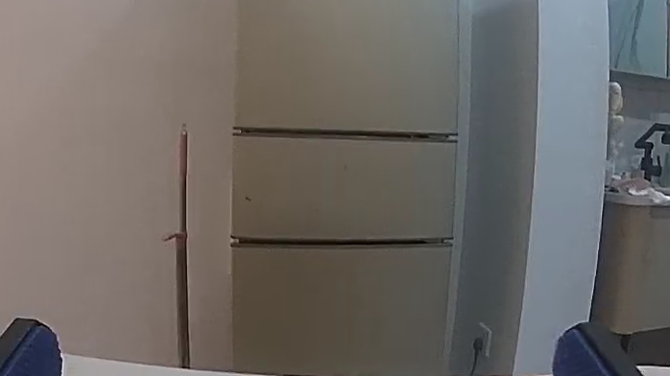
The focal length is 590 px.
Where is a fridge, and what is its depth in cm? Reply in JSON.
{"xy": [345, 138], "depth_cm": 128.4}
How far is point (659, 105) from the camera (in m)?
1.913
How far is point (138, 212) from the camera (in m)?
1.685
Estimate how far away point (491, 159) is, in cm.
167.0
